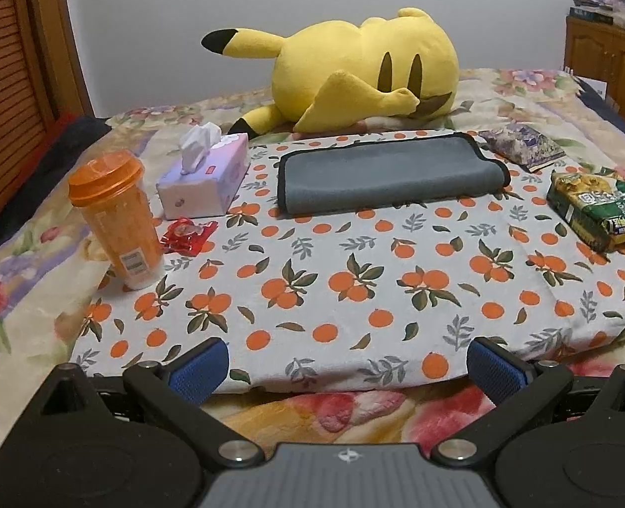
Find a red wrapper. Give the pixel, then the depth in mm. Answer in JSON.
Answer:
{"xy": [187, 234], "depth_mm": 426}

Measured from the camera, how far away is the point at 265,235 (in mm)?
428

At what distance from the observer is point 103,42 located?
1460 millimetres

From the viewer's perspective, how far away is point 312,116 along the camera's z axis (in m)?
0.655

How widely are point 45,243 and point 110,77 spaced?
1.568 metres

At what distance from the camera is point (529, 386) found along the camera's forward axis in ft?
0.253

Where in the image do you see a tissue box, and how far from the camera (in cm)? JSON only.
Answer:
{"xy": [205, 176], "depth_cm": 44.7}

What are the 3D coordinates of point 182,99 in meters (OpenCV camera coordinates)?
(-0.677, -0.782, 1.701)

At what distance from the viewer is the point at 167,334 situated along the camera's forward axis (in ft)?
1.063

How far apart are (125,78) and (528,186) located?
6.258 ft

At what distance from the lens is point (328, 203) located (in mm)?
442

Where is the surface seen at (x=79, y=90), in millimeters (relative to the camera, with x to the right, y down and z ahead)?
(-1240, -841, 1521)

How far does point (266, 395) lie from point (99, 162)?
276 mm

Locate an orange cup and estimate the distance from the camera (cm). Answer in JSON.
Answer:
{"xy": [115, 219], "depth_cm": 32.2}

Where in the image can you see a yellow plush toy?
[362,74]

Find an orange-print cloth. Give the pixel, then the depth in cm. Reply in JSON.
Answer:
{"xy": [372, 289], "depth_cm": 33.9}

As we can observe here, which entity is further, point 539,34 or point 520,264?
point 539,34

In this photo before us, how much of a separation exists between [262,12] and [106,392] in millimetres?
1793

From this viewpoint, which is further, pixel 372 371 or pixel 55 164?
pixel 55 164

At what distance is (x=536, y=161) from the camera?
1.607 ft

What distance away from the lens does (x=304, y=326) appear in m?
0.313

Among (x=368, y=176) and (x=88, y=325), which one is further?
(x=368, y=176)
